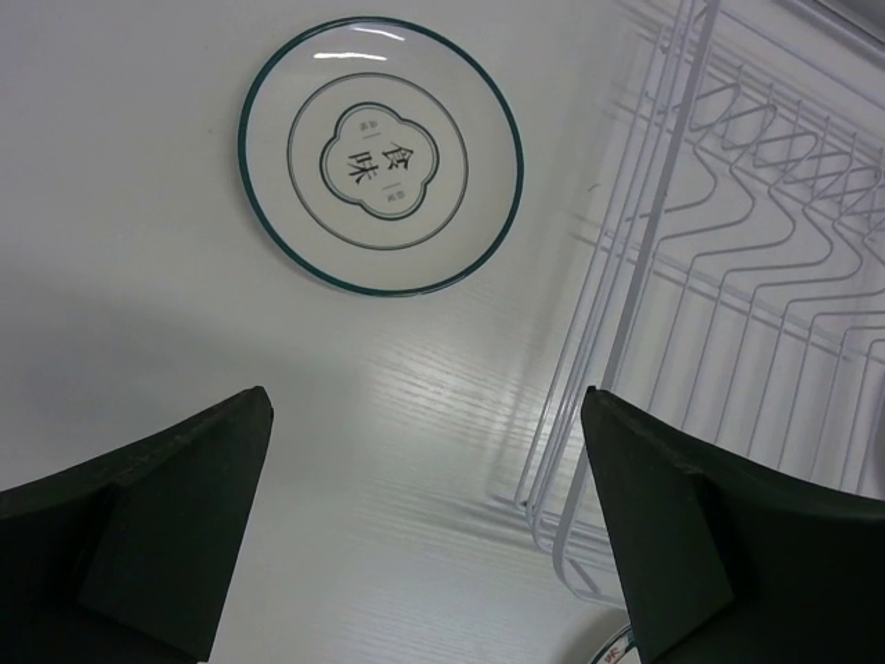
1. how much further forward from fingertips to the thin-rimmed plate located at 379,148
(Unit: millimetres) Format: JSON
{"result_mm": 236}
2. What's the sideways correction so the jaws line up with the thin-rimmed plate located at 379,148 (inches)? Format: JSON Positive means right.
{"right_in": -1.4}
